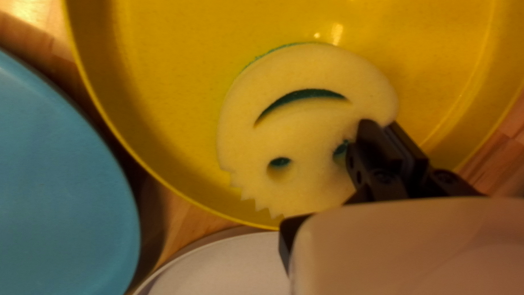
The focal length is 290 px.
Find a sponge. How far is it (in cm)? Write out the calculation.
Location: (303, 94)
Endpoints: (255, 203), (343, 49)
Apparent span = √((343 - 255)² + (203 - 49)²) = 177 px
Actual span ≈ 9.5 cm
Distance from the camera = focal length · actual span / apparent span = 290 · 9.5 / 177 = 15.6 cm
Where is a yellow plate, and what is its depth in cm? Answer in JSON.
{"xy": [164, 50], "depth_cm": 16.3}
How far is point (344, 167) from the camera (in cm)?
16.1
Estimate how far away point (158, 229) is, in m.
0.216
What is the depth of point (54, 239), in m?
0.207
